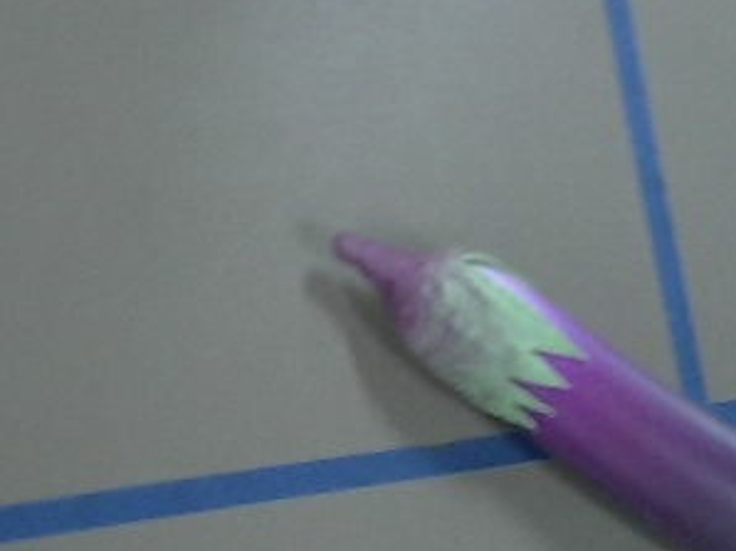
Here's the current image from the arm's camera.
[request] Estimate depth: the surface at [566, 490].
[reply] 14.0 inches
[request] The surface at [477, 428] is how far from the camera?
[reply] 13.8 inches
[request] What distance separates the surface at [453, 63] from the camera?
[reply] 15.1 inches
[request] Where along the depth axis is the surface at [406, 117], counting from the camera?
[reply] 14.7 inches
